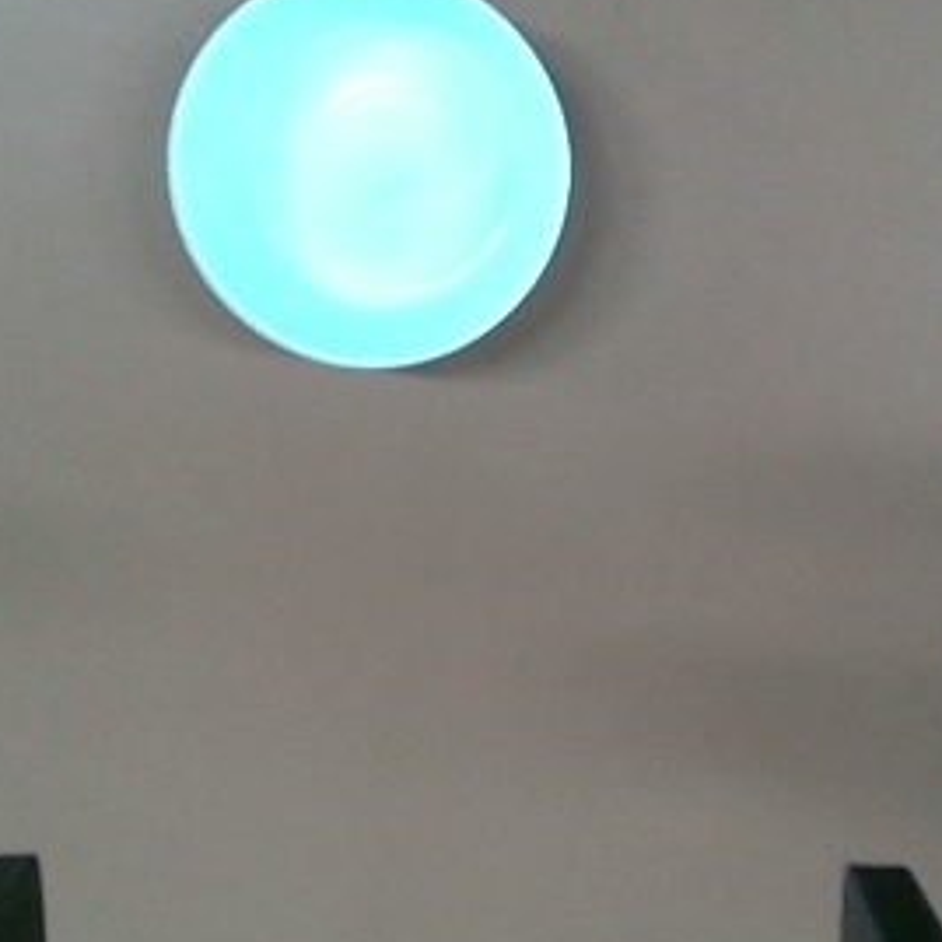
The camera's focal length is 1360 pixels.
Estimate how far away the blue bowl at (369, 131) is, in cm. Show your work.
Real size ≈ 12.2 cm
Edge pixels: (169, 164), (569, 164)
Apparent size = 569 - 169 = 400 px
Depth = focal length · real size / apparent size = 1360 · 12.2 / 400 = 41.5 cm
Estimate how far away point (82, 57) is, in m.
0.45
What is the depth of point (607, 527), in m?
0.47
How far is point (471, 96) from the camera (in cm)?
43.0
